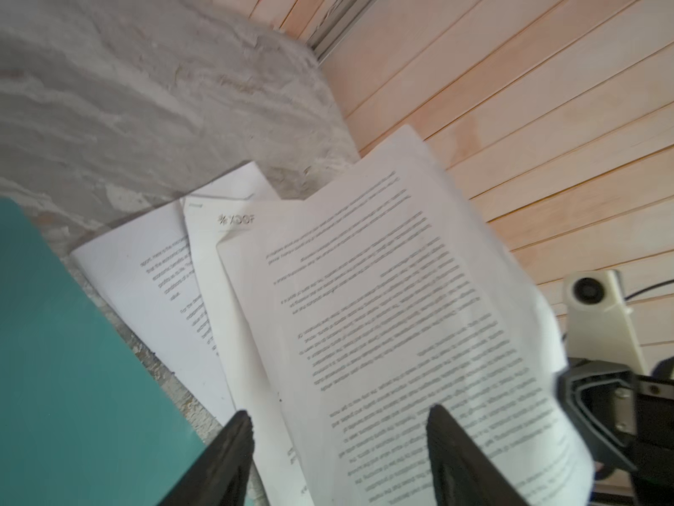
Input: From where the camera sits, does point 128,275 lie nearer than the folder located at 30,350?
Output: no
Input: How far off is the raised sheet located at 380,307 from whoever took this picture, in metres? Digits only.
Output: 0.219
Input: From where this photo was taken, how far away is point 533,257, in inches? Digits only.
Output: 20.6
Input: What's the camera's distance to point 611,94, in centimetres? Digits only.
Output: 41.4
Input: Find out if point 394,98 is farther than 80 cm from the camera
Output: no
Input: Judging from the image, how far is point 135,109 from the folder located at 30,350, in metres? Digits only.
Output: 0.196
